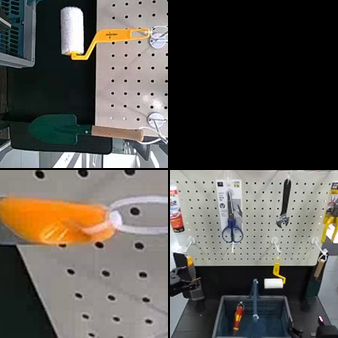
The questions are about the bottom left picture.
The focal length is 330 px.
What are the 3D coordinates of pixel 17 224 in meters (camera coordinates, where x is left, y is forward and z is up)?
(0.024, 0.118, 0.011)

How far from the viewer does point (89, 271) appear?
253mm

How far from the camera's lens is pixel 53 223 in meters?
0.116

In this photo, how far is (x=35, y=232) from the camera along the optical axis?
11.8 cm

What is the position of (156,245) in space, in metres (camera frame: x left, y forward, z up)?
(-0.049, 0.218, 0.006)

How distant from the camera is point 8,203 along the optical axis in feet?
0.391

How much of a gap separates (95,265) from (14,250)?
7.6 centimetres

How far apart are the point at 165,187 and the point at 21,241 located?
3.98 inches

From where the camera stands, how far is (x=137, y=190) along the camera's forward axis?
193 millimetres

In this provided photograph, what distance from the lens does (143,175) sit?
0.606 ft

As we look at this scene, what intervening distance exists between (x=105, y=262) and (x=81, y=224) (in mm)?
130

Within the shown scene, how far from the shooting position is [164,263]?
0.228 metres

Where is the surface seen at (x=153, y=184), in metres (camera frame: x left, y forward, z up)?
(-0.041, 0.187, 0.041)

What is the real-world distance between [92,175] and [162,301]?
0.393 feet

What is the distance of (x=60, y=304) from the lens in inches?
11.53

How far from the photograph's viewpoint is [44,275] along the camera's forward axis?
0.889ft

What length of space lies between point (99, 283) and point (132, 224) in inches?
2.64
